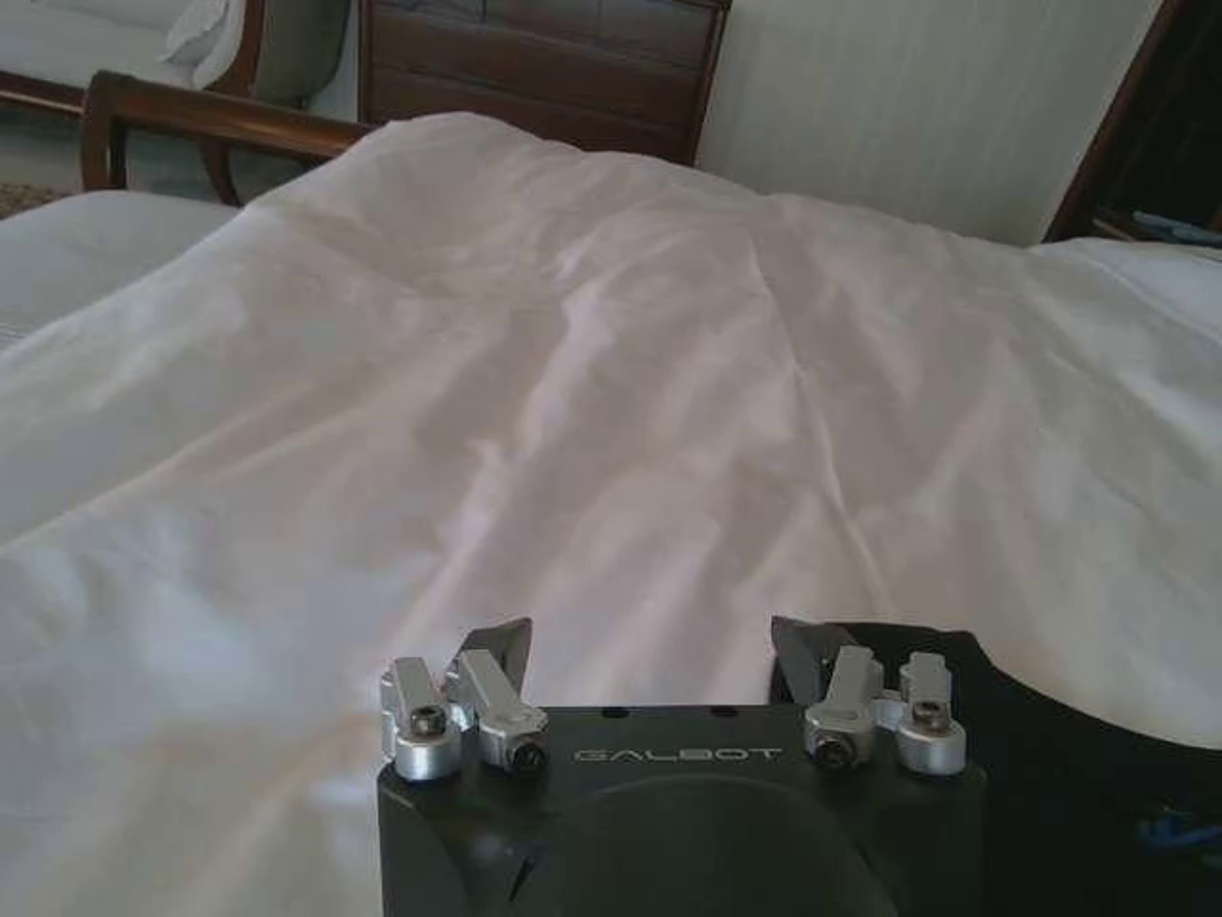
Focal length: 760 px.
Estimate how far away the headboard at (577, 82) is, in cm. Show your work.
Real size ≈ 114.2 cm
Edges: (361, 82), (711, 82)
Apparent size = 711 − 361 = 350 px
Depth = focal length × real size / apparent size = 760 × 114.2 / 350 = 248.0 cm
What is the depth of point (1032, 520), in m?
0.466
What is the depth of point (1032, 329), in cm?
80.9
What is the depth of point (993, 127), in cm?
292.0
